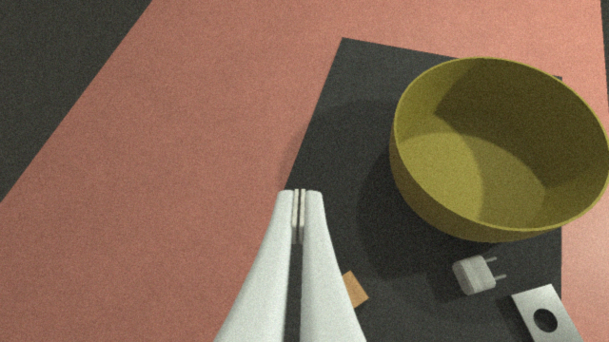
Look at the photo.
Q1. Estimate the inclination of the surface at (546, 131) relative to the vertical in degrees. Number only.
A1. 13

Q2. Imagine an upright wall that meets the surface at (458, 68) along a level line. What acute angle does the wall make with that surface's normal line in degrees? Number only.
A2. 89

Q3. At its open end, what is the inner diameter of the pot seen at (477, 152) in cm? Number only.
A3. 20.3

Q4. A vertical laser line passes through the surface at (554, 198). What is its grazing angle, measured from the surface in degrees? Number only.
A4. 18

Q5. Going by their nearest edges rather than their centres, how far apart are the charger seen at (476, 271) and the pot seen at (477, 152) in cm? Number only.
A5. 1.4

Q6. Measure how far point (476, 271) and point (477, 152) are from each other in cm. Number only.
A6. 15.6

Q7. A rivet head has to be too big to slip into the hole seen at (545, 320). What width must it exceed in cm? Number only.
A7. 2.2

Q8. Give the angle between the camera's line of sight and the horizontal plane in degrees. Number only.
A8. 63

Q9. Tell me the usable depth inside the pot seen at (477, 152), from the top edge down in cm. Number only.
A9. 8.2

